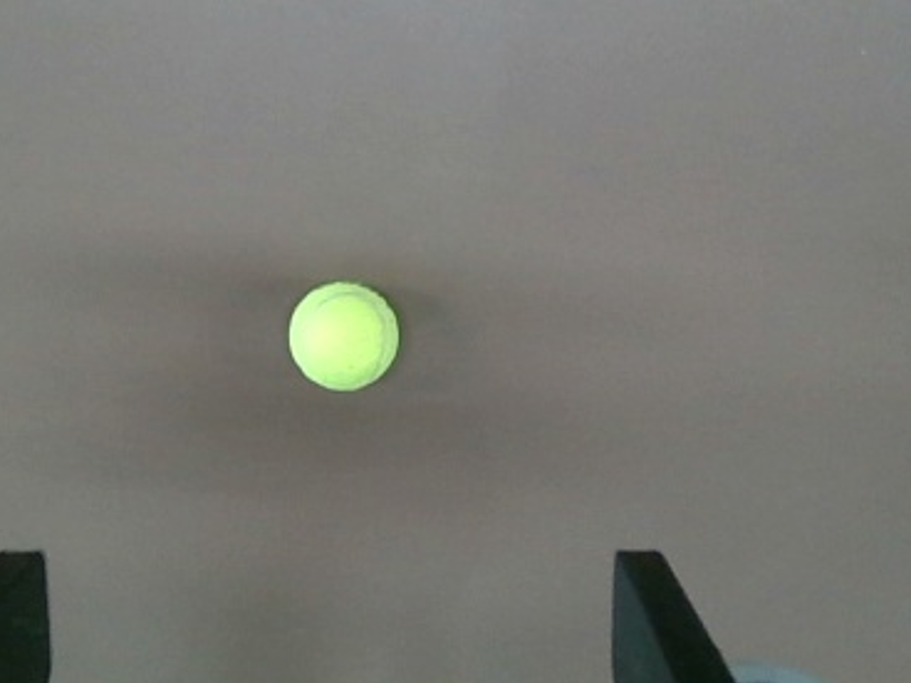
The gap between the jaw tips and the small fuzzy yellow-green tennis ball is about 396 mm.
